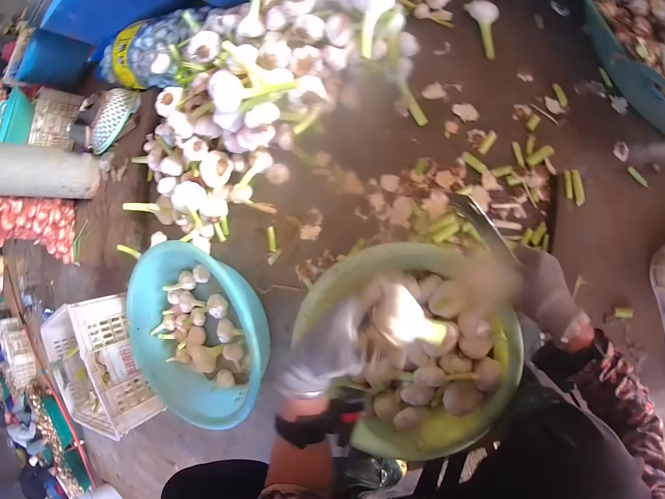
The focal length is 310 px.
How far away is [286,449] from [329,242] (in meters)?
0.380

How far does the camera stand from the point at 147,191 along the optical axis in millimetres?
765

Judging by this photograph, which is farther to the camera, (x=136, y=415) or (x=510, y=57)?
(x=136, y=415)

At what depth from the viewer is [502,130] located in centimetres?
46.3

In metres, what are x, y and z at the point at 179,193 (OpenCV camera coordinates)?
(-0.313, -0.116, 0.575)

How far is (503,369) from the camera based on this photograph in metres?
0.396

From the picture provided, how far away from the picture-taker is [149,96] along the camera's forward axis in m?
0.736

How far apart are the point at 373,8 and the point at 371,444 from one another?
720 mm

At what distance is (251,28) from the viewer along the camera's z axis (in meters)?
0.451

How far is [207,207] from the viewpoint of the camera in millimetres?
625

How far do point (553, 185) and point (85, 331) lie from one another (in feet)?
3.344

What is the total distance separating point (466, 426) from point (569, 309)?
25.8cm

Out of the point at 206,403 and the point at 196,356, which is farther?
the point at 196,356

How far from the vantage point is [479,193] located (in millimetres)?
483

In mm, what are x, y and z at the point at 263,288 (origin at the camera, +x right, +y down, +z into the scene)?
(-147, 82, 645)

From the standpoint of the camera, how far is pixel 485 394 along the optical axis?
1.360ft

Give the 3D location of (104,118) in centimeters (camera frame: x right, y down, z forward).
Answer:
(-70.1, -40.6, 70.0)

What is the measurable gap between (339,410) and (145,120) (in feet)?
2.911

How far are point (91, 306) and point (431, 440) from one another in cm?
79.1

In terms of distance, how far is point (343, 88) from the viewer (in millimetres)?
527
